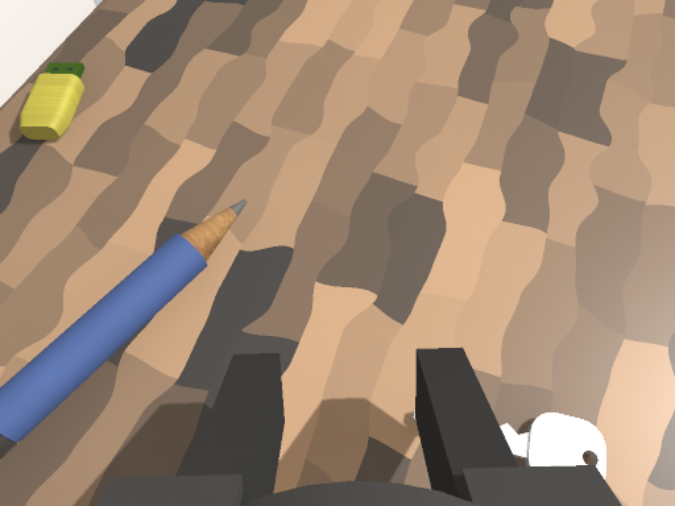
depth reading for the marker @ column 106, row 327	6 inches.
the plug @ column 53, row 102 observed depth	8 inches.
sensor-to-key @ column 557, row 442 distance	6 inches.
